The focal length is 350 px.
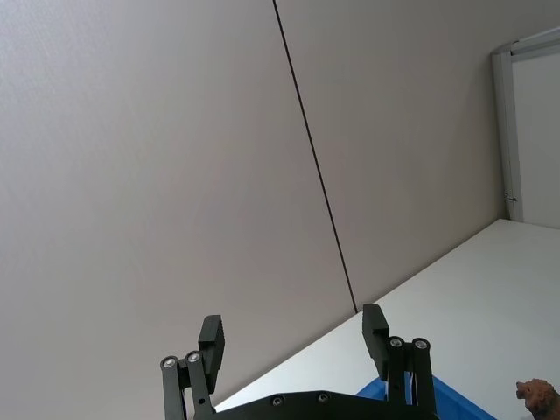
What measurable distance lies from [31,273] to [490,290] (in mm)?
647

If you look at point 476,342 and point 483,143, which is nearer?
point 476,342

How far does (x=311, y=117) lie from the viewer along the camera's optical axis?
0.510 meters

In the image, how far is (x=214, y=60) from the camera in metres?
0.434

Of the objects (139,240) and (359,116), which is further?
(359,116)

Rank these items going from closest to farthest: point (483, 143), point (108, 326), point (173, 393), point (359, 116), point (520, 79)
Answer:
point (173, 393) → point (108, 326) → point (359, 116) → point (520, 79) → point (483, 143)

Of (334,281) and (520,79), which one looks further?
(520,79)

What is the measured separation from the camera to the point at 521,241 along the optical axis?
665mm

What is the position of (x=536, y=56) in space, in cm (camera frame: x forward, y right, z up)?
(57.9, 43.4, 25.2)

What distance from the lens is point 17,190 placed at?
35.1 centimetres

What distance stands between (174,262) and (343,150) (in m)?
0.302

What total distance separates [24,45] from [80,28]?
2.20 inches

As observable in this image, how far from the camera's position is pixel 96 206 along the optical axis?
388mm

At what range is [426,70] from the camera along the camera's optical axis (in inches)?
23.44

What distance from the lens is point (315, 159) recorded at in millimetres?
526

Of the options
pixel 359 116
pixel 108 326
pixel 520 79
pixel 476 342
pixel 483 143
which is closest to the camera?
pixel 108 326

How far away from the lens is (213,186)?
45.1 centimetres

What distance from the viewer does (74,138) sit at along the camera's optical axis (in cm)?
37.1

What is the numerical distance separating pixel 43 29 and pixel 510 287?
0.722 meters

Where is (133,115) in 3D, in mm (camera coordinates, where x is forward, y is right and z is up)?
(396, -171, 104)

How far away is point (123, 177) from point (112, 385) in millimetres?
255

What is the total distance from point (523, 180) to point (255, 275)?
56.7cm

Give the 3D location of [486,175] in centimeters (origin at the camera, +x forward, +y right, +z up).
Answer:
(71.2, 42.6, 6.1)
